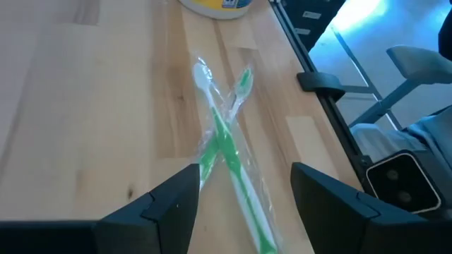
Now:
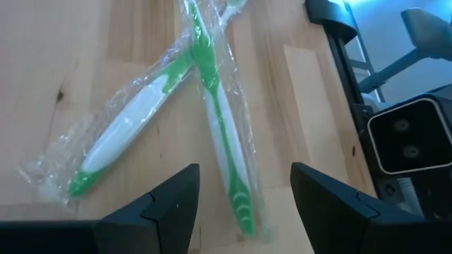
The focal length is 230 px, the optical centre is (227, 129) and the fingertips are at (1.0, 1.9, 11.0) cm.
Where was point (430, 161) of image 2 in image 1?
[421, 204]
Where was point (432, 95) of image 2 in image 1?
[411, 150]
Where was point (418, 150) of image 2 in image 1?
[410, 195]
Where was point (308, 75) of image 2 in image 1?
[309, 138]
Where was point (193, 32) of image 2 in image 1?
[216, 129]
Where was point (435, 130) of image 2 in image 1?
[418, 178]
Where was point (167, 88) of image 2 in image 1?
[203, 176]
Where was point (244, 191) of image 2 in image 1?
[272, 251]
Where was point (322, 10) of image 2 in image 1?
[312, 81]
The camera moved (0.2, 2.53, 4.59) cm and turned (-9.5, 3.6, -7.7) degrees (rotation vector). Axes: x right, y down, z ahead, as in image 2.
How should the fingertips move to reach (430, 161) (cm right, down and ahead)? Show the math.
Match in image 1: (421, 204)
Lens distortion: small
Without the rotation = (421, 204) rotated by (9.5, -3.6, 7.7) degrees = (381, 183)
Disparity in x = 381 − 430 = -49 px
Pixels from centre = 381 − 227 = 154 px
Depth = (focal length × move right − pixels from centre × move ahead) / disparity = (230 × 0.2 − 154 × 4.59) / (-49) = (46 − 706.86) / (-49) = -660.86 / (-49) = 13.5 cm
Right of the camera ≈ 12.1 cm
Down from the camera ≈ 1.9 cm
From the fingertips = (right, down, depth) − fingertips = (12.1, 1.9, 13.5) − (1.0, 1.9, 11.0) = (11.1, 0.0, 2.5) cm
If I closed now, would that point be between the fingertips? no
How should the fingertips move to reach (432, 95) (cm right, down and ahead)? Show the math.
Match in image 1: (411, 150)
Lens distortion: small
Without the rotation = (411, 150) rotated by (9.5, -3.6, 7.7) degrees = (385, 134)
Disparity in x = 385 − 432 = -47 px
Pixels from centre = 385 − 227 = 158 px
Depth = (focal length × move right − pixels from centre × move ahead) / disparity = (230 × 0.2 − 158 × 4.59) / (-47) = (46 − 725.22) / (-47) = -679.22 / (-47) = 14.5 cm
Right of the camera ≈ 13.2 cm
Down from the camera ≈ -2.1 cm
From the fingertips = (right, down, depth) − fingertips = (13.2, -2.1, 14.5) − (1.0, 1.9, 11.0) = (12.2, -4.0, 3.5) cm
If I closed now, would that point be between the fingertips? no
